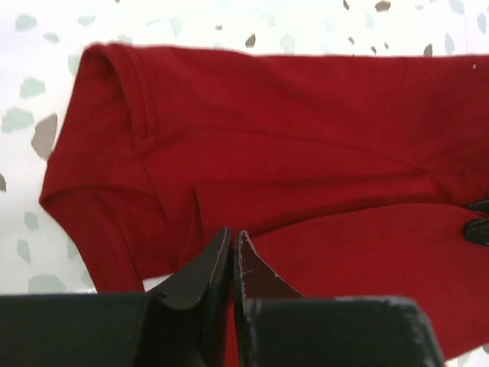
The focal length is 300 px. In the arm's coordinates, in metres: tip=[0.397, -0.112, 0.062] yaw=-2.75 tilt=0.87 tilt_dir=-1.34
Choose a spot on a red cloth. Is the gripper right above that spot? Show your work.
Red cloth: pixel (348, 162)
Spot straight below the gripper: (223, 225)
Offset right in the image: about 0.090 m
Offset up in the image: about 0.044 m
Image right, in the arm's axes = (cos(yaw), sin(yaw)) = (cos(-2.75), sin(-2.75)) = (-0.924, -0.382)
Image up, in the arm's axes = (-sin(yaw), cos(yaw)) = (0.382, -0.924)
Move = offset right * image right + offset up * image up = 0.090 * (-0.924, -0.382) + 0.044 * (0.382, -0.924) = (-0.066, -0.075) m
Target = tip + move = (0.397, -0.112) + (-0.066, -0.075) = (0.331, -0.187) m
Distance to move = sqrt((-0.066)^2 + (-0.075)^2) = 0.100 m
Lined up (within 0.02 m)? 0.100 >= 0.02, so no
